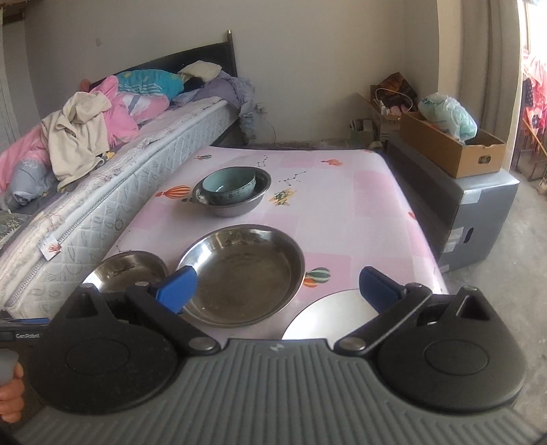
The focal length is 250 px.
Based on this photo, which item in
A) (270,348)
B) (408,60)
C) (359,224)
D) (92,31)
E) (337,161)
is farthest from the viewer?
(92,31)

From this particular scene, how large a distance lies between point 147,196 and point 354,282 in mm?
884

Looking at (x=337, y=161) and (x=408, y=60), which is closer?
(x=337, y=161)

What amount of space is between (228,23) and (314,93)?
35.28 inches

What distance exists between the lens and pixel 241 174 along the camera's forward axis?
0.561 meters

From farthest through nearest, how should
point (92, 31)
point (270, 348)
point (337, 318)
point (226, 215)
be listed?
point (92, 31)
point (226, 215)
point (337, 318)
point (270, 348)

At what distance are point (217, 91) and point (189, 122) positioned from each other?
50.2 centimetres

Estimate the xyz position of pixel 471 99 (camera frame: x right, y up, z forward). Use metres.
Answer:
(1.080, 0.609, 1.011)

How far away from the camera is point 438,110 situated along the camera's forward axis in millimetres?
805

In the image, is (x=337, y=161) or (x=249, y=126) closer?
(x=337, y=161)

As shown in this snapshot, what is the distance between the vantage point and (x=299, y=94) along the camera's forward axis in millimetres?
1841

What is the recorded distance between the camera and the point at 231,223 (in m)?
0.502

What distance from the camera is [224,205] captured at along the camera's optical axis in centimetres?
49.9

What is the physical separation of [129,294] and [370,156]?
0.715 metres

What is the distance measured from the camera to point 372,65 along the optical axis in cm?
158.1

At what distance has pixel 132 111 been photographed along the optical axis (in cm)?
110.4

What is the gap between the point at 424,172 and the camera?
837 mm

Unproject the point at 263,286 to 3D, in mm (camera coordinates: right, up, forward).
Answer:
(-19, -112, 365)

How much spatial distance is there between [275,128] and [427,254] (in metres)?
1.829

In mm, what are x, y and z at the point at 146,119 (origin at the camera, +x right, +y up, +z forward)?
(-736, 508, 1244)

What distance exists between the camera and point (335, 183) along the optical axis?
0.585 m

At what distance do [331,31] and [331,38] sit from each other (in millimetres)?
55

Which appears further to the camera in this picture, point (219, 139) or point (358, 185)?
point (219, 139)
